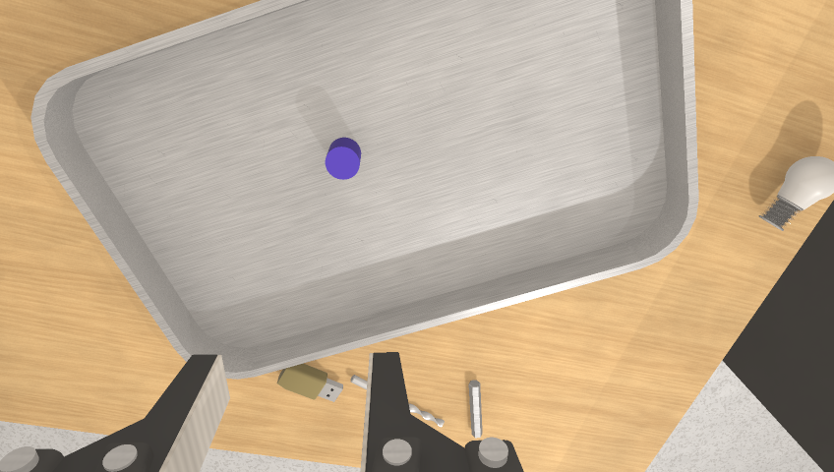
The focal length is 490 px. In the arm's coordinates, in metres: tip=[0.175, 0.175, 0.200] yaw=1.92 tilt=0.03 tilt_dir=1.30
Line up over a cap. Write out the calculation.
Cap: at (343, 158)
Where the gripper would land: (344, 169)
Offset right in the image ≈ 0.000 m
Offset up in the image ≈ 0.005 m
Image right, in the arm's axes = (cos(yaw), sin(yaw)) = (cos(1.92), sin(1.92)) = (-0.342, 0.940)
Image up, in the arm's axes = (-sin(yaw), cos(yaw)) = (-0.940, -0.342)
Move = offset right × image right + offset up × image up = 0.000 × (-0.342, 0.940) + 0.005 × (-0.940, -0.342) = (-0.005, -0.002) m
Goal = tip + move = (0.175, 0.175) + (-0.005, -0.002) = (0.170, 0.173) m
Distance to move = √((-0.005)² + (-0.002)²) = 0.005 m
Already lined up (within 0.02 m)? 0.005 < 0.02, so yes
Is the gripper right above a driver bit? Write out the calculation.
Driver bit: at (475, 408)
Where the gripper would land: (344, 169)
Offset right in the image ≈ 0.074 m
Offset up in the image ≈ -0.166 m
Image right, in the arm's axes = (cos(yaw), sin(yaw)) = (cos(1.92), sin(1.92)) = (-0.342, 0.940)
Image up, in the arm's axes = (-sin(yaw), cos(yaw)) = (-0.940, -0.342)
Move = offset right × image right + offset up × image up = 0.074 × (-0.342, 0.940) + (-0.166) × (-0.940, -0.342) = (0.131, 0.126) m
Goal = tip + move = (0.175, 0.175) + (0.131, 0.126) = (0.306, 0.301) m
Distance to move = √(0.131² + 0.126²) = 0.182 m
Lined up (within 0.02 m)? 0.182 ≥ 0.02, so no
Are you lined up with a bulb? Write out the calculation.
Bulb: at (802, 189)
Where the gripper would land: (344, 169)
Offset right in the image ≈ 0.226 m
Offset up in the image ≈ -0.013 m
Image right, in the arm's axes = (cos(yaw), sin(yaw)) = (cos(1.92), sin(1.92)) = (-0.342, 0.940)
Image up, in the arm's axes = (-sin(yaw), cos(yaw)) = (-0.940, -0.342)
Move = offset right × image right + offset up × image up = 0.226 × (-0.342, 0.940) + (-0.013) × (-0.940, -0.342) = (-0.065, 0.217) m
Goal = tip + move = (0.175, 0.175) + (-0.065, 0.217) = (0.110, 0.392) m
Distance to move = √((-0.065)² + 0.217²) = 0.227 m
Lined up (within 0.02 m)? 0.227 ≥ 0.02, so no
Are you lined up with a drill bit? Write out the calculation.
Drill bit: at (413, 408)
Where the gripper would land: (344, 169)
Offset right in the image ≈ 0.034 m
Offset up in the image ≈ -0.168 m
Image right, in the arm's axes = (cos(yaw), sin(yaw)) = (cos(1.92), sin(1.92)) = (-0.342, 0.940)
Image up, in the arm's axes = (-sin(yaw), cos(yaw)) = (-0.940, -0.342)
Move = offset right × image right + offset up × image up = 0.034 × (-0.342, 0.940) + (-0.168) × (-0.940, -0.342) = (0.146, 0.089) m
Goal = tip + move = (0.175, 0.175) + (0.146, 0.089) = (0.321, 0.264) m
Distance to move = √(0.146² + 0.089²) = 0.171 m
Lined up (within 0.02 m)? 0.171 ≥ 0.02, so no
